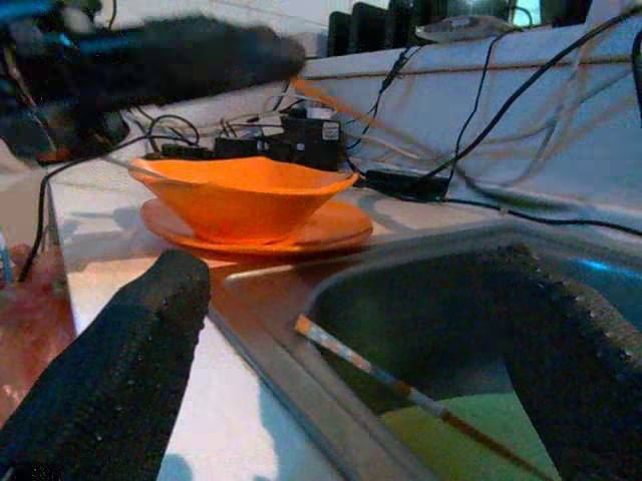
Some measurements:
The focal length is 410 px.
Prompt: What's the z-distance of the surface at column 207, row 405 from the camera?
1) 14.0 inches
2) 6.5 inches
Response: 2) 6.5 inches

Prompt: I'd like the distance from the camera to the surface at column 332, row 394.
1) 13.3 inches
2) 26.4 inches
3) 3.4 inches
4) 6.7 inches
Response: 4) 6.7 inches

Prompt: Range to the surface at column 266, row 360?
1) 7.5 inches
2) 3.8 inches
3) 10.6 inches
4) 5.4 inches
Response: 1) 7.5 inches

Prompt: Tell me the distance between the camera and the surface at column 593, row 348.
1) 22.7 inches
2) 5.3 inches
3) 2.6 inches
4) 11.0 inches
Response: 3) 2.6 inches

